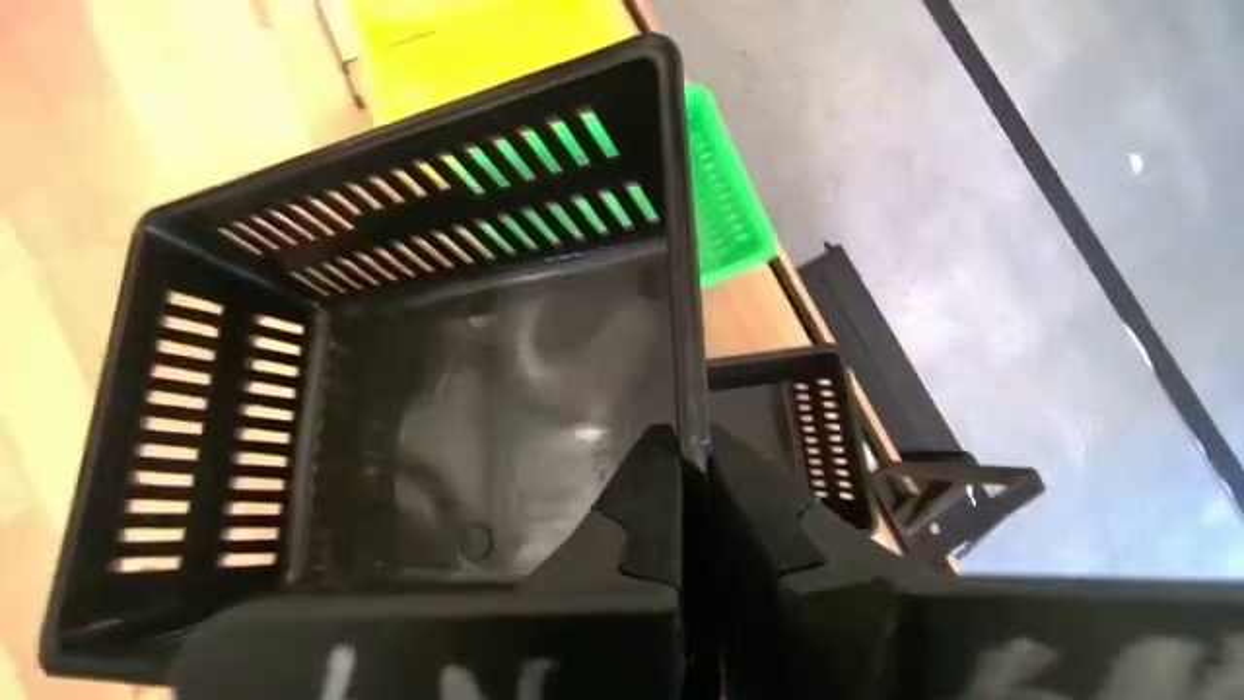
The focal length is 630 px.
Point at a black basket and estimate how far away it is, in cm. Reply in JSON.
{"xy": [409, 343], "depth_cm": 19.6}
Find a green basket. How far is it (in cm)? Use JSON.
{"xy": [735, 234], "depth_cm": 40.1}
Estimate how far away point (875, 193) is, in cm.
141.3
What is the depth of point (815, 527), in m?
0.067
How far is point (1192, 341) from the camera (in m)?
1.510
